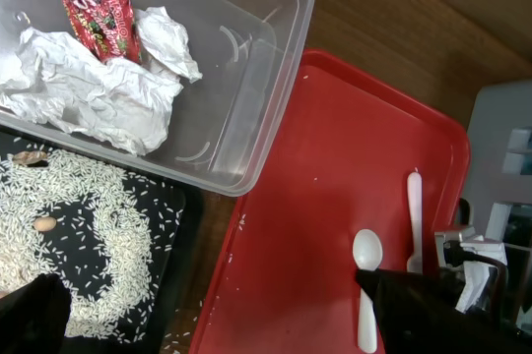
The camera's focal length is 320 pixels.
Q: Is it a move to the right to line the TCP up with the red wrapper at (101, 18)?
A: no
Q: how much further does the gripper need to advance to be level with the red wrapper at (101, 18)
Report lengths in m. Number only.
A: 0.231
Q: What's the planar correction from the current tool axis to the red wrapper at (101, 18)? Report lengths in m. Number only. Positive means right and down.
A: -0.102, -0.076
